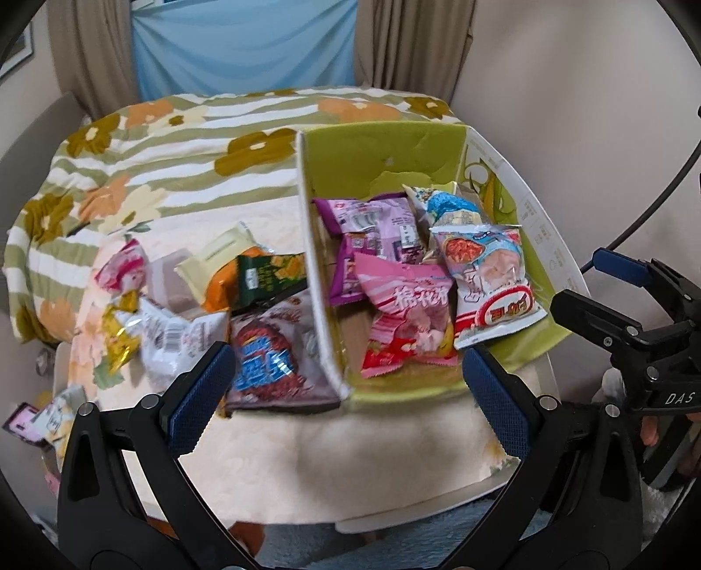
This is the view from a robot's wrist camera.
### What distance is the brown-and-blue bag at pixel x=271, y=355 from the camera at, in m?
approx. 0.20 metres

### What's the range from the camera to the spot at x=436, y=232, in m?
approx. 0.27 metres

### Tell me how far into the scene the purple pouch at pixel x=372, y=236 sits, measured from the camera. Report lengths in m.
approx. 0.27 metres

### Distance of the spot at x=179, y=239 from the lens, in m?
approx. 0.34 metres

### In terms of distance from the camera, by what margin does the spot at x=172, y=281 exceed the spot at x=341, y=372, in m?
approx. 0.12 metres

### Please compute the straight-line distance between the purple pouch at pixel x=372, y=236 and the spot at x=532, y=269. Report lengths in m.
approx. 0.19 metres

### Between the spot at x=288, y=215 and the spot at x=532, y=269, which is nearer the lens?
the spot at x=532, y=269

